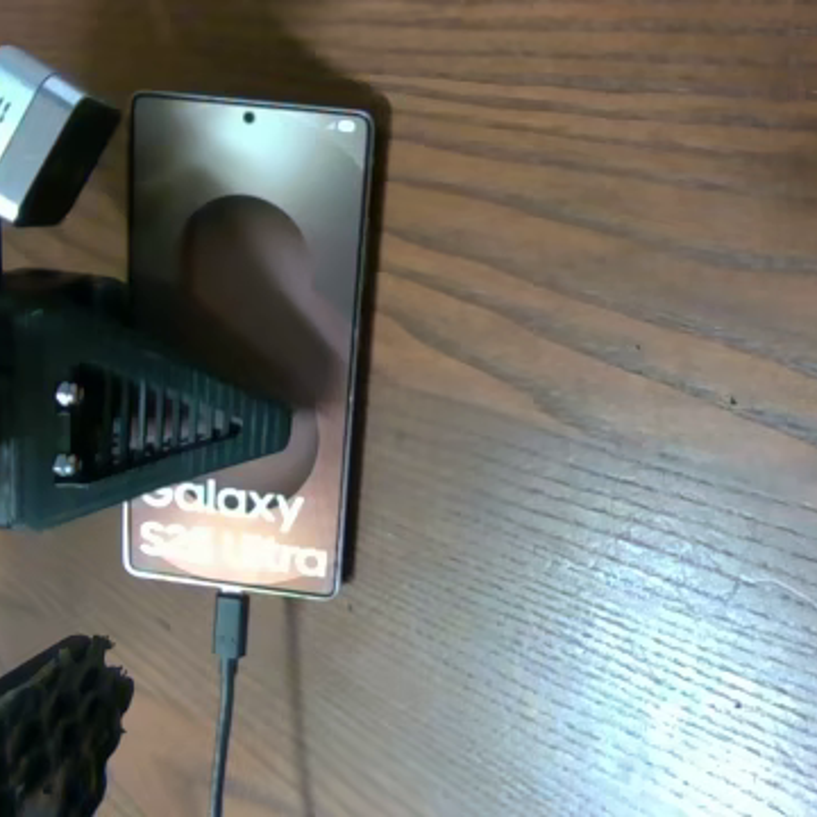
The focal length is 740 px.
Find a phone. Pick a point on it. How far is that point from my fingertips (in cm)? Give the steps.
Where the fingertips would meet: pixel (452, 675), depth ~ 9.5 cm
Phone: pixel (250, 169), depth ~ 23.2 cm
Forward = object depth - fingertip depth = 23.2 - 9.5 = 13.7 cm
Right of the fingertips ~ -6.4 cm
Down from the fingertips ~ -10.9 cm
Total distance = sqrt(forward**2 + right**2 + down**2) = sqrt(13.7**2 + (-6.4)**2 + (-10.9)**2) = 18.6 cm
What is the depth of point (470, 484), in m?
0.226
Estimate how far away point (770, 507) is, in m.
0.177
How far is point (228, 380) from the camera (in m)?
0.227
